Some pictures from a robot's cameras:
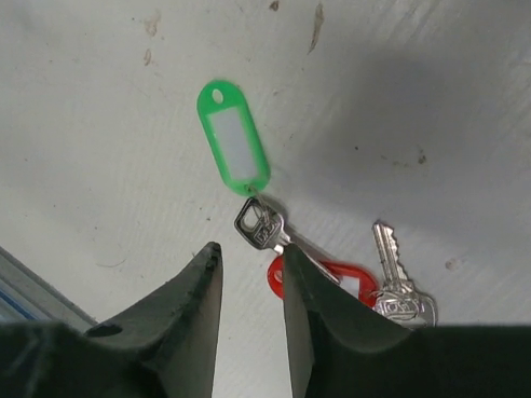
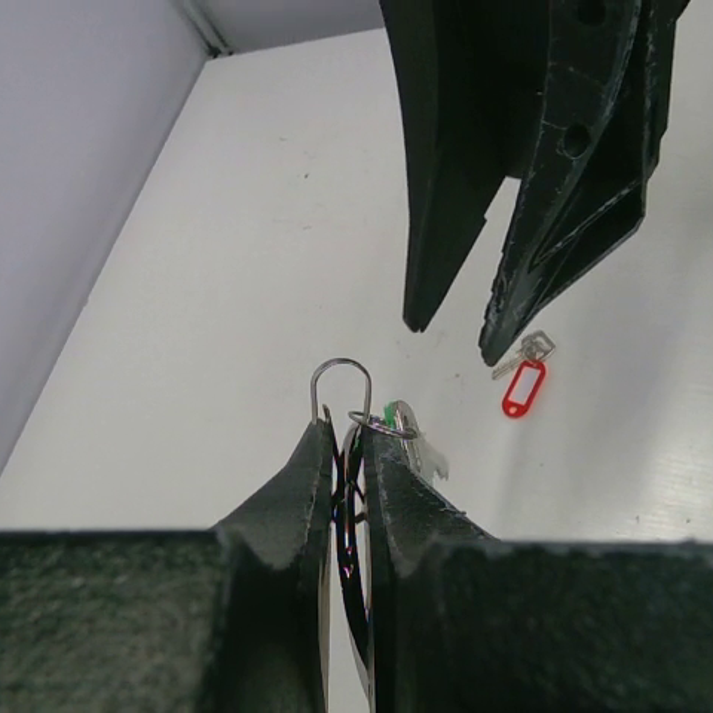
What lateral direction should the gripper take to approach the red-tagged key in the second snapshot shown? right
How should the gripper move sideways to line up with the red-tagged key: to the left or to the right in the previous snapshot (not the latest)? right
